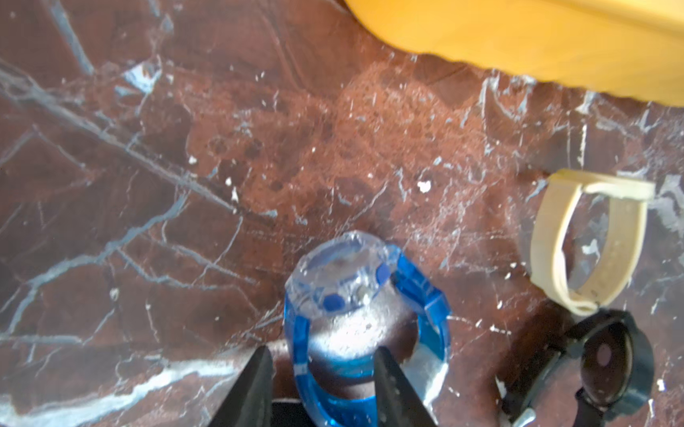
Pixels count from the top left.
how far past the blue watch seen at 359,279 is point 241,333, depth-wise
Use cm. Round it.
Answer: Point 241,333 is 3 centimetres farther back.
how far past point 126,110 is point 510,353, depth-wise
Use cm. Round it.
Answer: Point 510,353 is 6 centimetres farther back.
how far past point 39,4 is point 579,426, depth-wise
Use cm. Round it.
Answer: Point 579,426 is 6 centimetres farther back.
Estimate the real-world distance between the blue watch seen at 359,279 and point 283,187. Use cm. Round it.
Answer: roughly 5 centimetres
